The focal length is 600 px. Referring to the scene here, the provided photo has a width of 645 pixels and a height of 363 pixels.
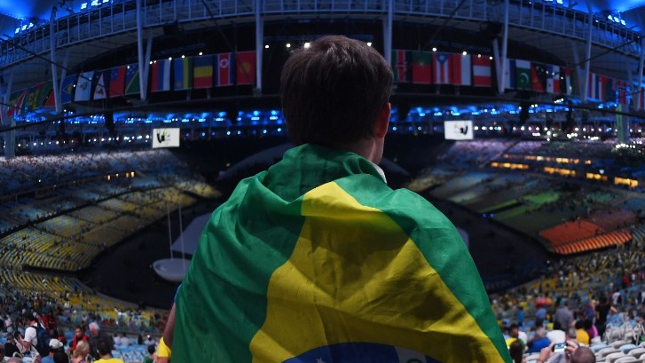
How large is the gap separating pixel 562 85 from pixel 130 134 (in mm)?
26977

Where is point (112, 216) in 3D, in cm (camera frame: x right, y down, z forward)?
(-1279, 208, 3692)

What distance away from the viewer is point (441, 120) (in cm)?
3704

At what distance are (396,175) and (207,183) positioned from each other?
12.2 meters

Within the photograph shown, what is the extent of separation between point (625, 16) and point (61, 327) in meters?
29.0

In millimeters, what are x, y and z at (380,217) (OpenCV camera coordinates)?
(95, 59, 980)

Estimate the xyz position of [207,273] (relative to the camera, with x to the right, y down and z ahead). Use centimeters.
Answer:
(-22, 18, 118)

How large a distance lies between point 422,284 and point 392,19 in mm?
23075

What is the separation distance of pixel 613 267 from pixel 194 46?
2121cm

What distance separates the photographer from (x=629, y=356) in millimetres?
7291

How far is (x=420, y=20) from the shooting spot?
24334mm

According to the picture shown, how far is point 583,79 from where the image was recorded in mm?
25738

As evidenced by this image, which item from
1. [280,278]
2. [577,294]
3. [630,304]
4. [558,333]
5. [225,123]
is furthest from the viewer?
[225,123]

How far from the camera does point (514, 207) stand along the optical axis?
38.4m

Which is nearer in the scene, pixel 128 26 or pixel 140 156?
pixel 128 26

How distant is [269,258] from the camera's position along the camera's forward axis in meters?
1.09

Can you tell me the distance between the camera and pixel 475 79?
23.8 meters

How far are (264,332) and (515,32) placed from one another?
29.0m

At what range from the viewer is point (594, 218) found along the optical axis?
112ft

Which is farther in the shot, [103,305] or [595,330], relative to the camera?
[103,305]

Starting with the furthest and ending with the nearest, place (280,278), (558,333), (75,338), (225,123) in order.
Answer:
1. (225,123)
2. (75,338)
3. (558,333)
4. (280,278)

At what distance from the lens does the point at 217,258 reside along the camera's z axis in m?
1.17
